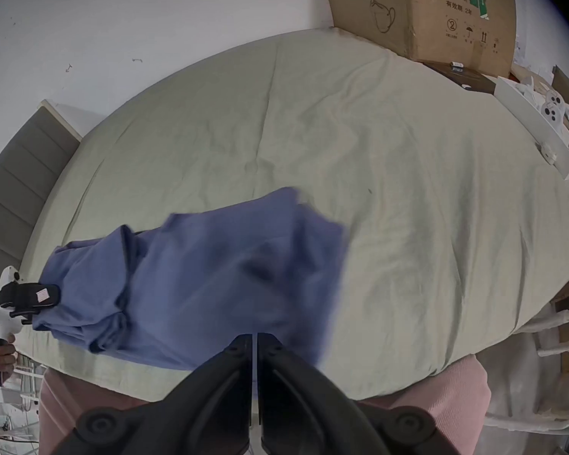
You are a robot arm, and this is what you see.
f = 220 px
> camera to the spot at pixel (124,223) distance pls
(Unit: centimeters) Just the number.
28.5
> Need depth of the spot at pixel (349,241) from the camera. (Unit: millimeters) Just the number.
202
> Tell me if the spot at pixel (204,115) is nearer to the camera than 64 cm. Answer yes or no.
Yes
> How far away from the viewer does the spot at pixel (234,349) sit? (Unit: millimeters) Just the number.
81
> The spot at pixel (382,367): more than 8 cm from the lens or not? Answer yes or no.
Yes
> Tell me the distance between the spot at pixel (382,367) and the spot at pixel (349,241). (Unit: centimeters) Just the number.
11.7
